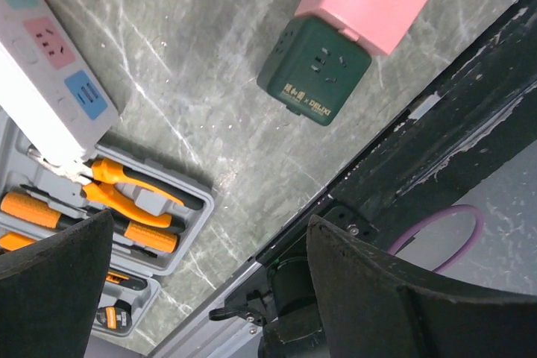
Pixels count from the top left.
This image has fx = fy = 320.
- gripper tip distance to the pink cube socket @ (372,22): 16 centimetres
